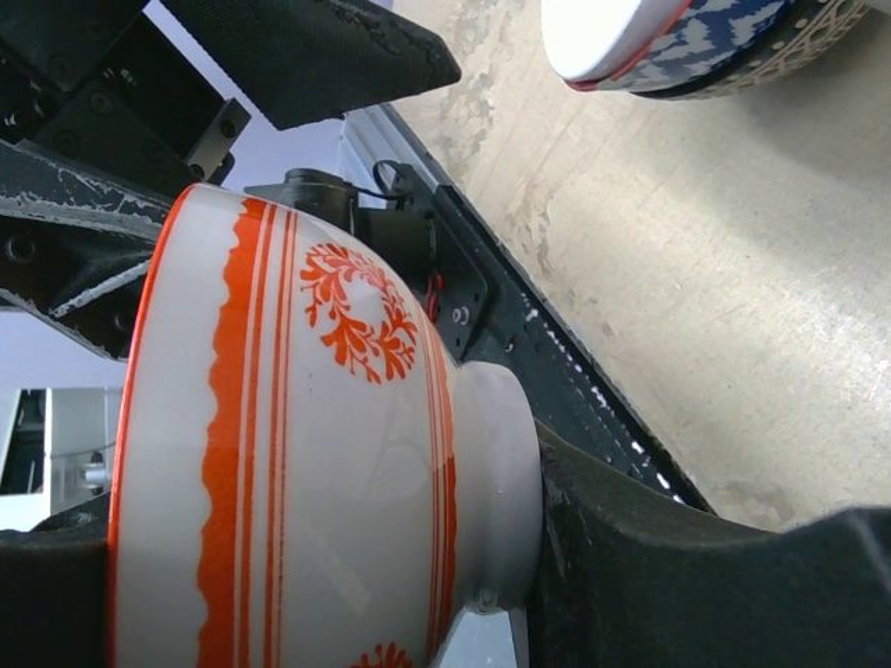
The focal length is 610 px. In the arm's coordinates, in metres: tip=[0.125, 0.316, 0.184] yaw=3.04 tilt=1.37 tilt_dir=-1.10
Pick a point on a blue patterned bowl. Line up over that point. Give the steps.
Blue patterned bowl: at (705, 45)
Going straight down, the gripper lands at: (845, 398)
Offset right in the picture ≈ 0.020 m (measured in the arm's xy plane; from this camera angle, the point appears left of the landing spot)
Offset up in the picture ≈ 0.100 m
Picture right, in the arm's axes = (cos(yaw), sin(yaw)) = (cos(3.04), sin(3.04)) = (-0.995, 0.101)
Picture up, in the arm's axes = (-sin(yaw), cos(yaw)) = (-0.101, -0.995)
Move = offset right * picture right + offset up * picture up = 0.020 * (-0.995, 0.101) + 0.100 * (-0.101, -0.995) = (-0.030, -0.097) m
Goal = tip + move = (0.125, 0.316) + (-0.030, -0.097) = (0.095, 0.219) m
Length of the move = sqrt((-0.030)^2 + (-0.097)^2) = 0.102 m
Lined up before the move (within 0.02 m)? 0.102 >= 0.02, so no
